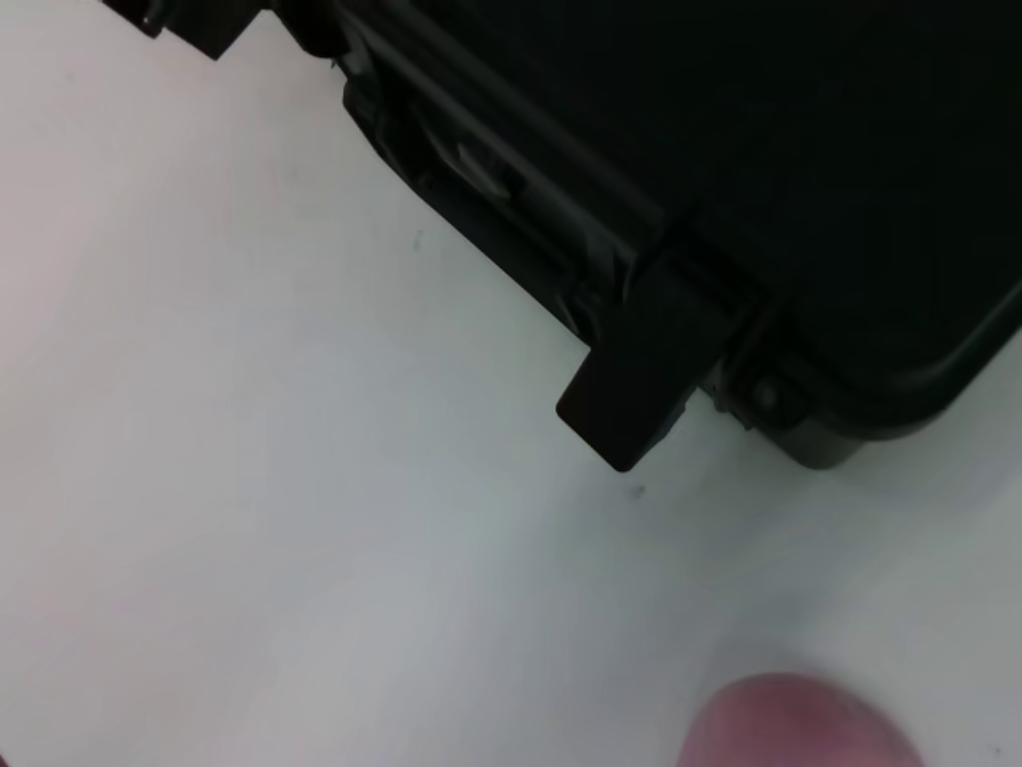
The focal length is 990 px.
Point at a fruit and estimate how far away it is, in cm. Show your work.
Pixel: (799, 727)
Edge pixels: (693, 719), (888, 719)
Apparent size = 888 - 693 = 195 px
Actual size: about 5.5 cm
Distance = focal length * actual size / apparent size = 990 * 5.5 / 195 = 27.9 cm
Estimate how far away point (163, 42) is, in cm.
40.3
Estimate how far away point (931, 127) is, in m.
0.21
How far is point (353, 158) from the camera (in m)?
0.37
